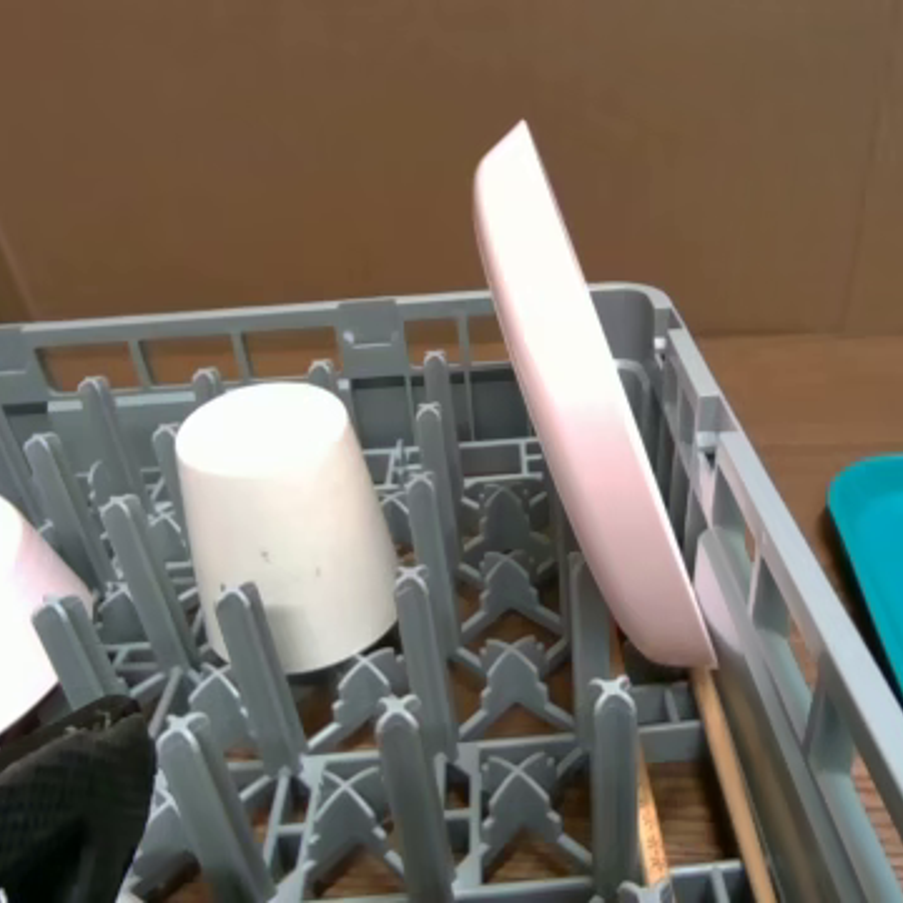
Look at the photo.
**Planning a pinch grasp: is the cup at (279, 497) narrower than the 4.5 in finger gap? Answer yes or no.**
yes

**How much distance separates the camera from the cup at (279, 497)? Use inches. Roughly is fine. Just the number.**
10

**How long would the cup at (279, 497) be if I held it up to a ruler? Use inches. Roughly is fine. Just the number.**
4

